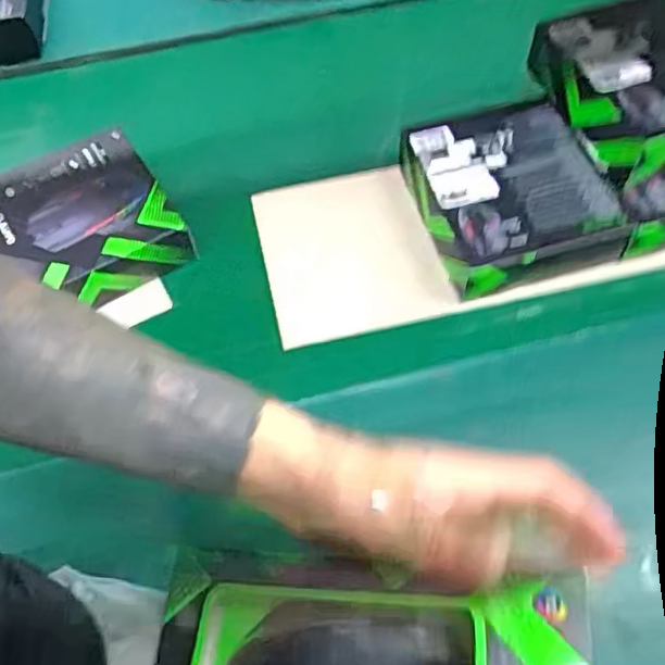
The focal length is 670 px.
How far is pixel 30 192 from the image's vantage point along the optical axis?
0.653 meters

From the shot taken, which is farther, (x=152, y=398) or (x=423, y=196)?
(x=423, y=196)

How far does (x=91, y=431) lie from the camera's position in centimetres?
32.5

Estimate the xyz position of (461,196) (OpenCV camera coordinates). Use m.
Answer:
(0.123, -0.130, 0.640)

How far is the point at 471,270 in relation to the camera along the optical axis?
23.62 inches

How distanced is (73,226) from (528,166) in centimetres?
44.2

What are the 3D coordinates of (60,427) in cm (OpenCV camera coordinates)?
(-13.2, 4.6, 32.7)

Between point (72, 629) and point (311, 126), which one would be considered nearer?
point (72, 629)

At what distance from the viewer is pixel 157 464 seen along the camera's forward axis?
326 millimetres

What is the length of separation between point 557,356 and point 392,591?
1.260ft

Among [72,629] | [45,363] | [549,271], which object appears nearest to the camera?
[45,363]

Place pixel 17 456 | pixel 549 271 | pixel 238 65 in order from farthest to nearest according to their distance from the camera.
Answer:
pixel 238 65
pixel 549 271
pixel 17 456

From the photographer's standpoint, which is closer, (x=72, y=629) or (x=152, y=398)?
(x=152, y=398)

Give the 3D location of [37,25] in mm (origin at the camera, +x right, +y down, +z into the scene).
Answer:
(-374, -389, 853)

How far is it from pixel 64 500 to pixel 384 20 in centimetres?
72.5

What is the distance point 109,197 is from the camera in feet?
2.121

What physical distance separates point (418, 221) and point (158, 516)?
372mm

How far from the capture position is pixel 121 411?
321mm

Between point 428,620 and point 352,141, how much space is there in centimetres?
73.0

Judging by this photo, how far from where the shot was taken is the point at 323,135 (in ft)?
2.911

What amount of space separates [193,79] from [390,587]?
71.5 centimetres

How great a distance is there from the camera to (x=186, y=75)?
2.718ft

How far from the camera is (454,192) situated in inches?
25.30
